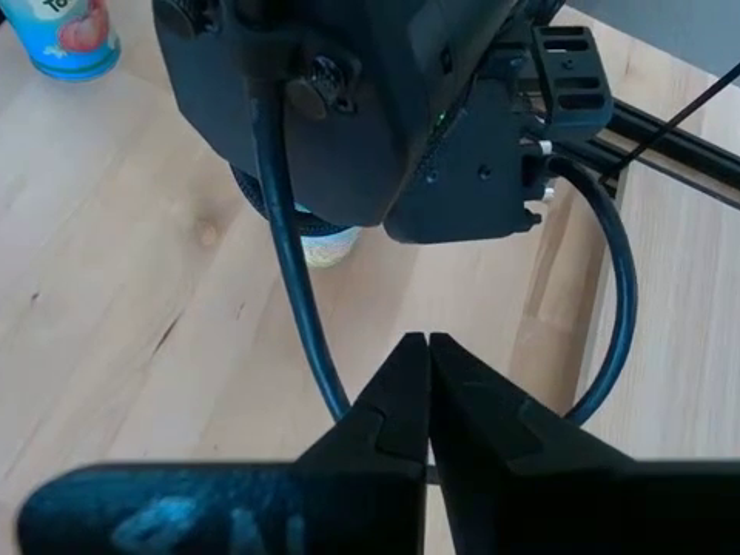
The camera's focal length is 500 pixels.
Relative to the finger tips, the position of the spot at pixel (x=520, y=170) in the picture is higher.
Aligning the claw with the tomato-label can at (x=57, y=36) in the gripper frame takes 23.3 centimetres to the left and 9.0 centimetres up.
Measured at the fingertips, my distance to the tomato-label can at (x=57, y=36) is 38.1 centimetres.
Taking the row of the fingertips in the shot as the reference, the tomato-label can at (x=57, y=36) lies above it.
